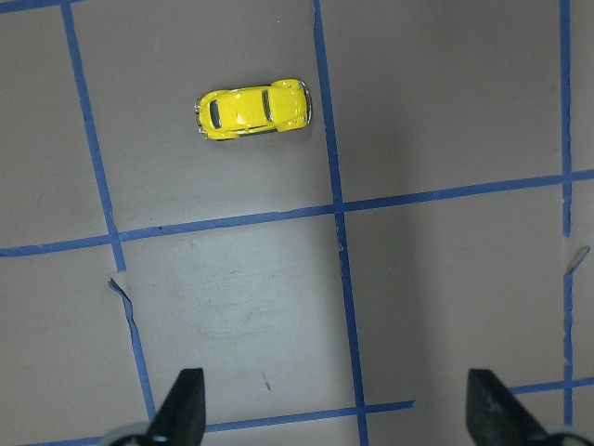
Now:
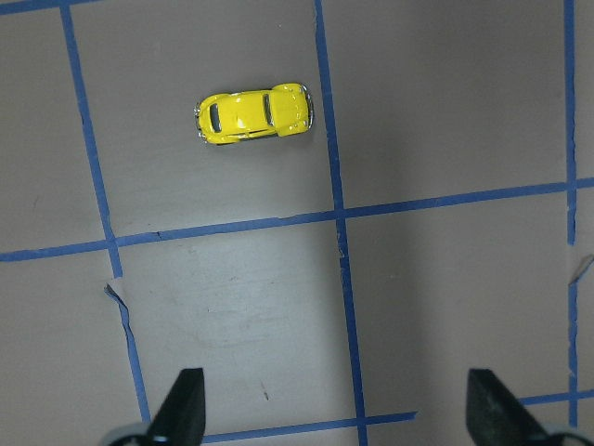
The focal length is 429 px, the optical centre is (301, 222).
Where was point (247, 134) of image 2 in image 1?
[247, 129]
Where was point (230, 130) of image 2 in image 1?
[230, 126]
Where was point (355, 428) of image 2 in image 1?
[354, 417]
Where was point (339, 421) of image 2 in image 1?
[339, 410]
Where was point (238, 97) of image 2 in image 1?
[237, 93]
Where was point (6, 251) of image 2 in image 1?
[11, 246]
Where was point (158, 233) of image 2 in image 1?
[160, 228]
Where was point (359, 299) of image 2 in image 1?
[358, 291]
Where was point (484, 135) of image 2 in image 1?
[481, 129]
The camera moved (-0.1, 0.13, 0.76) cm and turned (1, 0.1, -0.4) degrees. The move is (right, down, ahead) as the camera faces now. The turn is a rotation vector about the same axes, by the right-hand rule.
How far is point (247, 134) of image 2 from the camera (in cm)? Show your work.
Match in image 1: (247, 129)
Lens distortion: small
With the camera's turn undone = (247, 129) rotated by (-1, -0.1, 0.4) degrees = (247, 136)
Shift in y = 136 − 134 = 2 px, too small to triangulate
Estimated depth ≈ 41.4 cm
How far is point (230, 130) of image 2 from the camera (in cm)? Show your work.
Match in image 1: (230, 126)
Lens distortion: small
With the camera's turn undone = (230, 126) rotated by (-1, -0.1, 0.4) degrees = (230, 133)
Shift in y = 133 − 130 = 3 px, too small to triangulate
Estimated depth ≈ 41.1 cm
